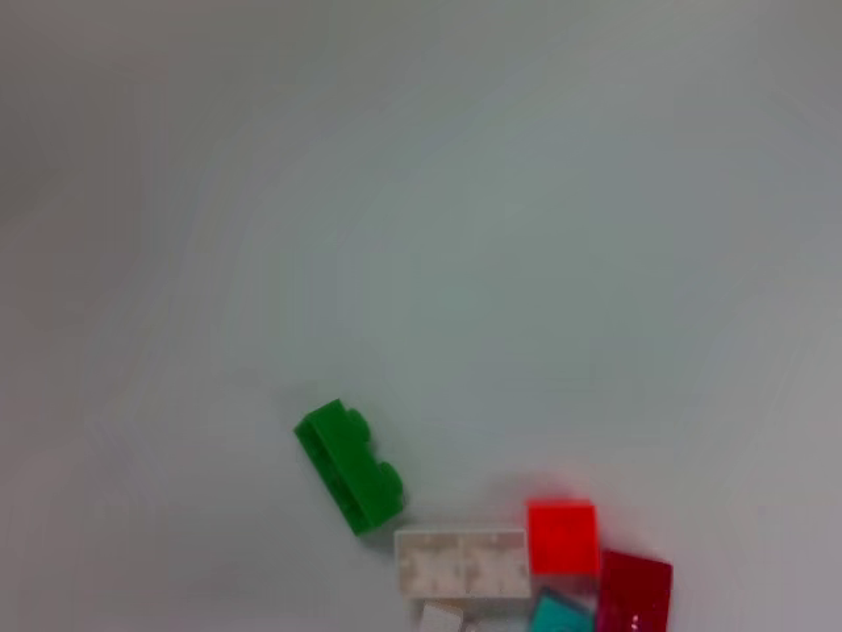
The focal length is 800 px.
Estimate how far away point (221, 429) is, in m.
0.211
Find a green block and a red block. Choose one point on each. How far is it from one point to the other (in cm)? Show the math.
Green block: at (351, 464), depth ≈ 19.2 cm
Red block: at (565, 537), depth ≈ 18.8 cm
Difference in the image plane ≈ 5.3 cm
Depth difference = 19.2 − 18.8 = 0.4 cm
Straight-line distance = √(difference in the image plane² + depth difference²) = √(5.3² + 0.4²) = 5.3 cm
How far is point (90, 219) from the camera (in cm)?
21.9
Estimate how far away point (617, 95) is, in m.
0.198
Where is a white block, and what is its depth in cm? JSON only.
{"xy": [461, 562], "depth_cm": 19.1}
